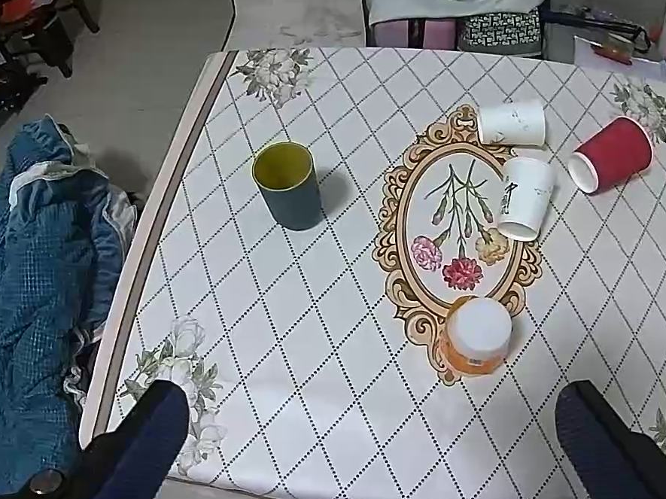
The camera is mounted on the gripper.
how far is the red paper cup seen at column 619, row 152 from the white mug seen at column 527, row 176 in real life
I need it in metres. 0.155 metres
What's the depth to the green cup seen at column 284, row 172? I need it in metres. 0.564 metres
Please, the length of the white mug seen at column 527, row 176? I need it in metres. 0.112 metres
